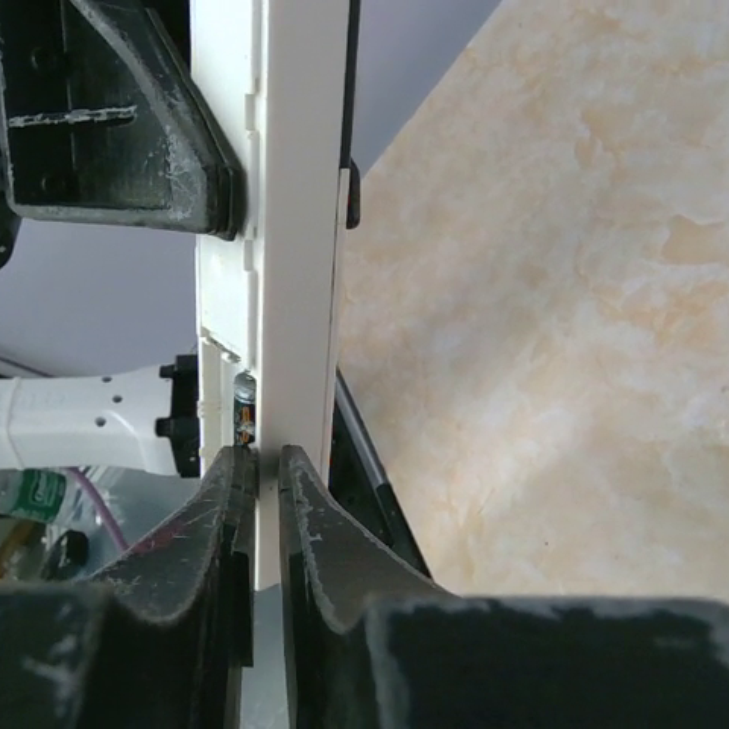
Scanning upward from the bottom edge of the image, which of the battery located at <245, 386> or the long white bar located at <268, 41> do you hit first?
The battery

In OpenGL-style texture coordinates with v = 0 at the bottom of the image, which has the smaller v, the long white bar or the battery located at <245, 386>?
The battery

